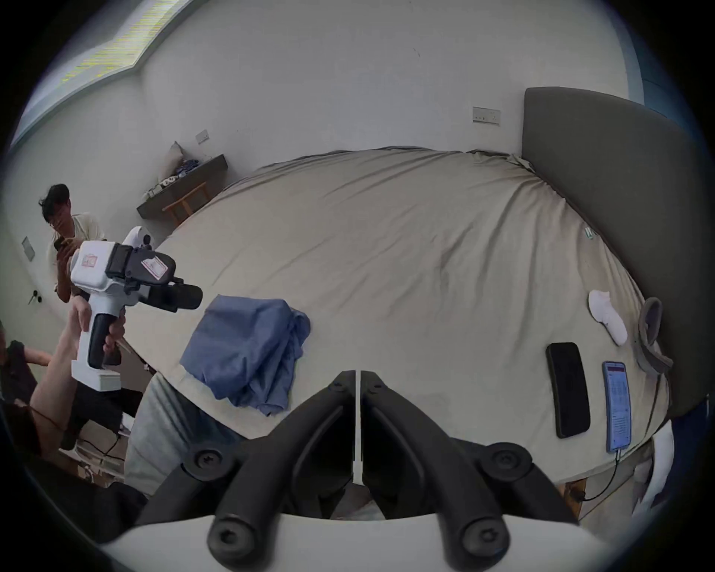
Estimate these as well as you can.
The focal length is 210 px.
Can you tell me which is farther away, the point at (369, 114) or the point at (538, 312)? -> point at (369, 114)
Figure out whether the point at (221, 126) or the point at (478, 425) is nearer the camera. -> point at (478, 425)
When you look at this photo, can you tell me which of the two, the point at (426, 282) or the point at (299, 352), is positioned farther away from the camera that took it? -> point at (426, 282)
